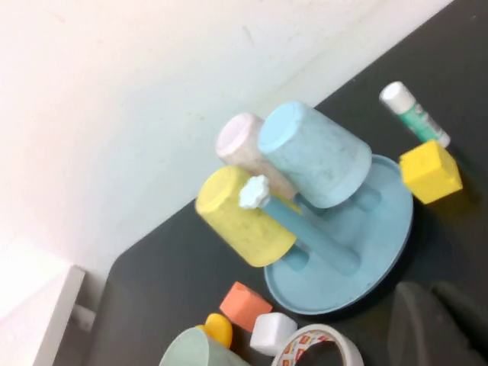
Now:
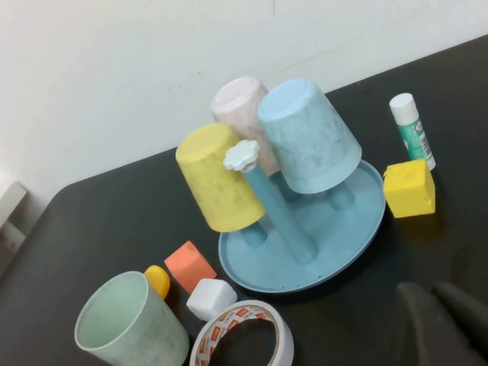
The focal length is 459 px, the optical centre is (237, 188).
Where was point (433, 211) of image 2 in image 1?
[460, 187]
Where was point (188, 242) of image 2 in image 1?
[236, 282]
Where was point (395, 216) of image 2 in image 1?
[424, 202]
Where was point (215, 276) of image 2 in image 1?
[270, 309]
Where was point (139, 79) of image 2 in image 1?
[151, 141]
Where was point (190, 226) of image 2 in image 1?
[233, 266]
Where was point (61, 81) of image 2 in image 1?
[83, 165]
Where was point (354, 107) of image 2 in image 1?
[356, 103]
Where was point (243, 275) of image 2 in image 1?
[297, 301]
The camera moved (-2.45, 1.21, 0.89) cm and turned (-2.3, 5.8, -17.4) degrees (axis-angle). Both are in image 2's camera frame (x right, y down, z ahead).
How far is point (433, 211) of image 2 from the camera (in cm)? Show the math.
In image 1: (460, 187)
Lens distortion: small
Corrected for the turn = (460, 187) rotated by (2.3, -5.8, 17.4) degrees = (399, 226)
Parallax in x = 399 - 433 = -34 px
Pixels from centre = 399 - 237 = 162 px
Depth = (focal length * move right - pixels from centre * move ahead) / parallax = (459 * (-2.45) - 162 * 0.89) / (-34) = (-1124.55 - 144.18) / (-34) = -1268.73 / (-34) = 37.3 cm
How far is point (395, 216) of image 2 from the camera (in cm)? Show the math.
In image 1: (424, 202)
Lens distortion: small
Corrected for the turn = (424, 202) rotated by (2.3, -5.8, 17.4) degrees = (363, 230)
Parallax in x = 363 - 395 = -32 px
Pixels from centre = 363 - 237 = 126 px
Depth = (focal length * move right - pixels from centre * move ahead) / parallax = (459 * (-2.45) - 126 * 0.89) / (-32) = (-1124.55 - 112.14) / (-32) = -1236.69 / (-32) = 38.6 cm
